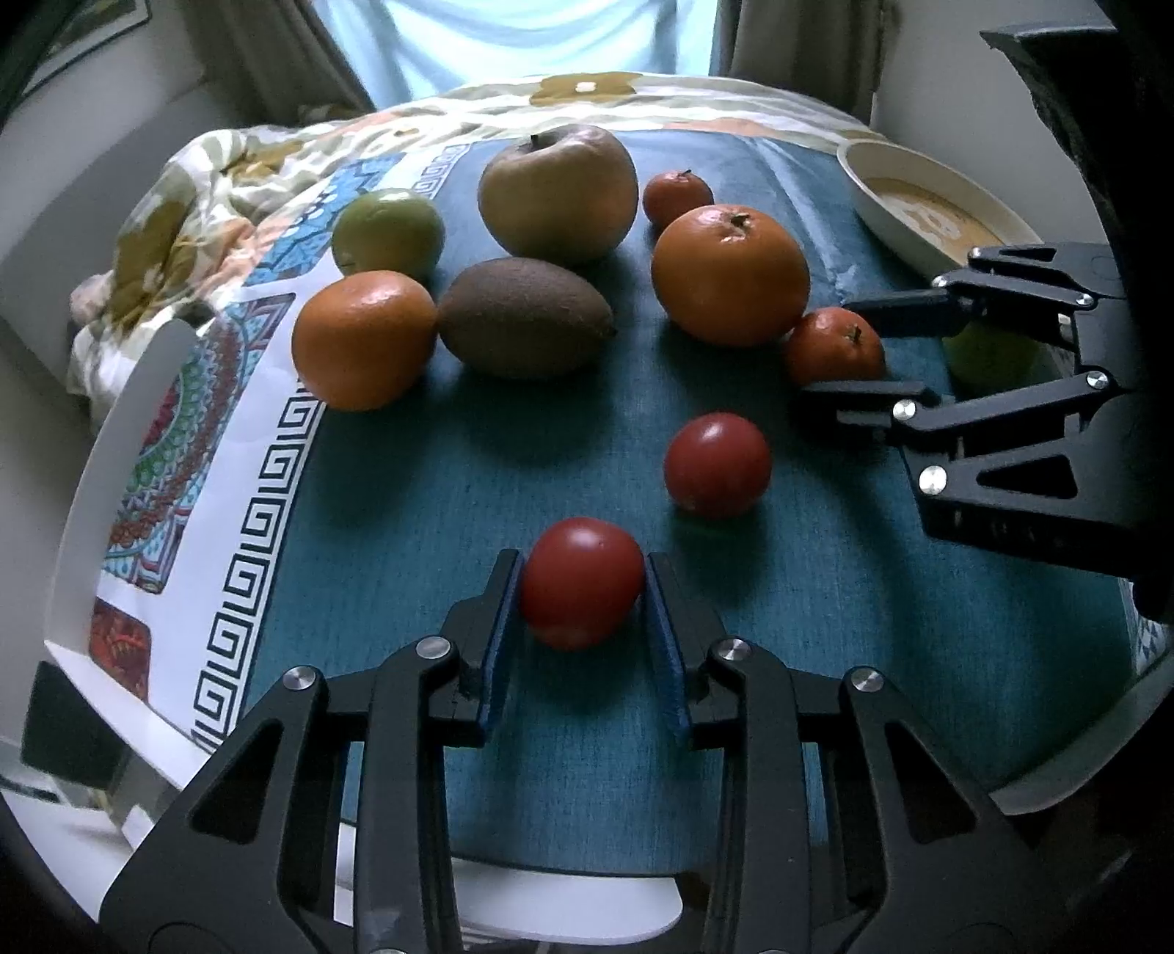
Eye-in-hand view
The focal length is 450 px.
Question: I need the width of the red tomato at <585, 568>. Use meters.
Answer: About 0.028 m.

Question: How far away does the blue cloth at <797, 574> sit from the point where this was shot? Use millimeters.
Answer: Roughly 122 mm from the viewpoint.

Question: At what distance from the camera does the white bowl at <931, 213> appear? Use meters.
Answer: Close to 0.226 m.

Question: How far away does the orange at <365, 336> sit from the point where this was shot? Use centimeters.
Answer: I'd say 13.3 cm.

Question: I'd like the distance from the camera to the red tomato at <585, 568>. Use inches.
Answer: Maybe 4.1 in.

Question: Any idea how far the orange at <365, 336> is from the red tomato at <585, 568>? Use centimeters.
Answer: approx 10.2 cm

